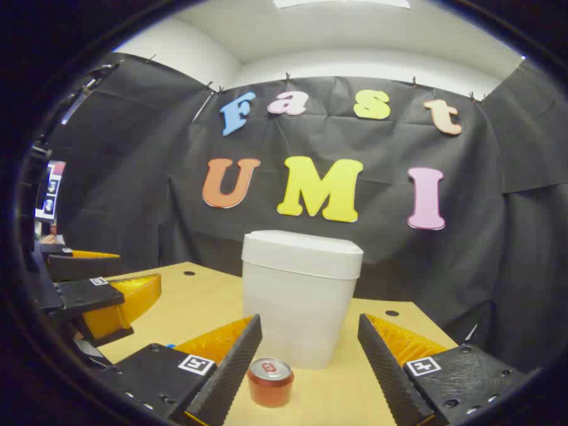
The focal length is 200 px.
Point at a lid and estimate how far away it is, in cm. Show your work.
Location: (288, 251)
Endpoints: (243, 245), (361, 262)
Apparent size = √((361 − 243)² + (262 − 245)²) = 119 px
Actual size ≈ 19.2 cm
Depth = focal length × actual size ÷ apparent size = 200 × 19.2 ÷ 119 = 32.3 cm
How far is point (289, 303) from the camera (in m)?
0.309
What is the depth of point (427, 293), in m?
0.744
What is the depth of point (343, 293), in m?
0.303
